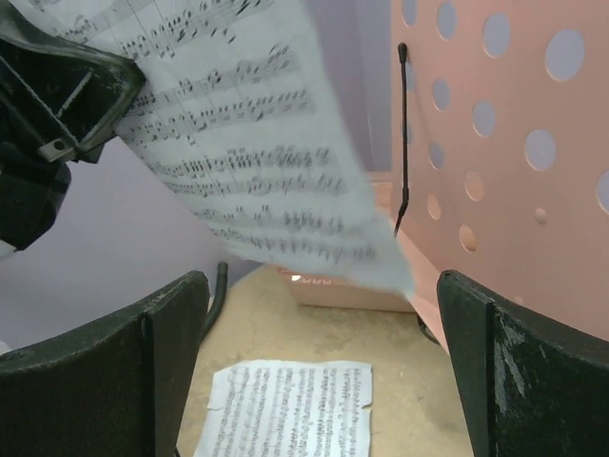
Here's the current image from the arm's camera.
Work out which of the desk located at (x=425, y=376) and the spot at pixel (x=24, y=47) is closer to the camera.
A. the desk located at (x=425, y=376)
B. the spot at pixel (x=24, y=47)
B. the spot at pixel (x=24, y=47)
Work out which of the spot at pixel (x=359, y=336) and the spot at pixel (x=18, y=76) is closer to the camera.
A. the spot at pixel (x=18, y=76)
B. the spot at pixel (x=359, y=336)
A. the spot at pixel (x=18, y=76)
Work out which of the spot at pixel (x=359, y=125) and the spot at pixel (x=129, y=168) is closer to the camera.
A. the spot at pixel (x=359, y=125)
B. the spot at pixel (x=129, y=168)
B. the spot at pixel (x=129, y=168)
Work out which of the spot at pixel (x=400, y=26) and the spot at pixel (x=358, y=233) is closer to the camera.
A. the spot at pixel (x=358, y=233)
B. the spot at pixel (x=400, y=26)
A. the spot at pixel (x=358, y=233)
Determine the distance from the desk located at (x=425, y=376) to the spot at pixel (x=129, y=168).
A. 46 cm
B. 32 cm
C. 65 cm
C. 65 cm
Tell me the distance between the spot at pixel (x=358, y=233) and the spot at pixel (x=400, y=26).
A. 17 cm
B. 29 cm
A. 17 cm
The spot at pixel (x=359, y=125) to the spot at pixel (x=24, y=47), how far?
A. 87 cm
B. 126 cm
A. 87 cm
